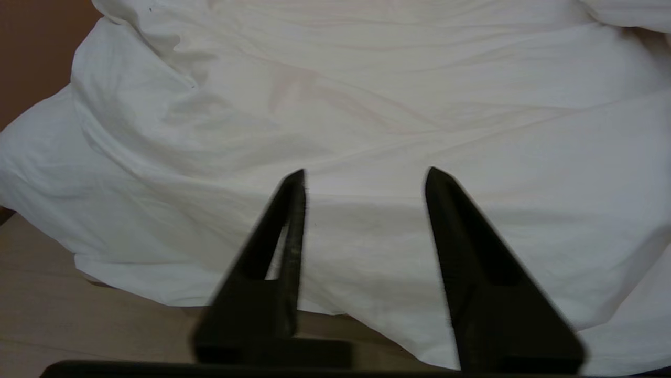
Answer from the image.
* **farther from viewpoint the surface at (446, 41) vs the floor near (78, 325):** floor near (78, 325)
